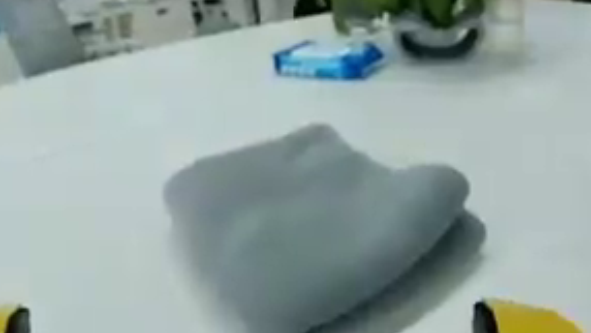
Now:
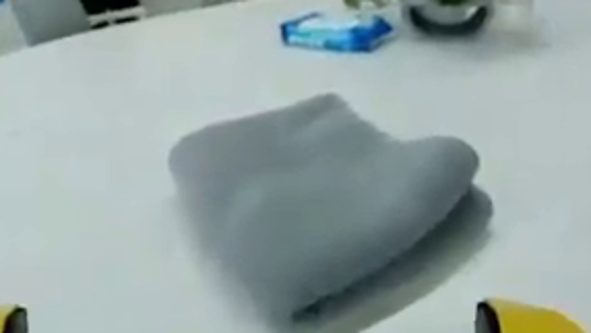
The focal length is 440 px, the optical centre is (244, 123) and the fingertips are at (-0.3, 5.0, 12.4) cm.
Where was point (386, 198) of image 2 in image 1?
[378, 226]
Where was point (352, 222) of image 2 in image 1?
[344, 250]
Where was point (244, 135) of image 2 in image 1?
[237, 167]
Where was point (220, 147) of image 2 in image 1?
[213, 180]
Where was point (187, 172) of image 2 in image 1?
[181, 205]
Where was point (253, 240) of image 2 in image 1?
[247, 271]
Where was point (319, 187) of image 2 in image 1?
[311, 217]
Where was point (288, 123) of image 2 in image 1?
[280, 153]
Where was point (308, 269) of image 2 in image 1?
[302, 298]
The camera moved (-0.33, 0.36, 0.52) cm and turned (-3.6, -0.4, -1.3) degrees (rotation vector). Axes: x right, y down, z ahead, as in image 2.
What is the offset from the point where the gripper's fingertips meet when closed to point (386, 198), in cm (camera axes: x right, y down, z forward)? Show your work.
In image 1: (378, 226)
Lens distortion: small
Without the rotation = (378, 226) rotated by (3.6, 0.4, 1.3) degrees = (378, 200)
Shift in x = 378 - 386 = -8 px, too small to triangulate
Depth ≈ 25.1 cm
Right of the camera ≈ 8.5 cm
Down from the camera ≈ 4.5 cm
Offset = (right, down, depth) - fingertips = (8.5, 4.5, 25.1) - (-0.3, 5.0, 12.4) = (8.8, -0.5, 12.7) cm
Would the fingertips close on that exact spot? no
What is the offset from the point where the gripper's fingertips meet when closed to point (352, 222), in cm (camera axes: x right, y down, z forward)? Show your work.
In image 1: (344, 250)
Lens distortion: small
Without the rotation = (344, 250) rotated by (3.6, 0.4, 1.3) degrees = (343, 223)
Shift in x = 343 - 352 = -9 px, too small to triangulate
Depth ≈ 24.1 cm
Right of the camera ≈ 6.1 cm
Down from the camera ≈ 5.6 cm
Offset = (right, down, depth) - fingertips = (6.1, 5.6, 24.1) - (-0.3, 5.0, 12.4) = (6.4, 0.6, 11.7) cm
Would the fingertips close on that exact spot? no
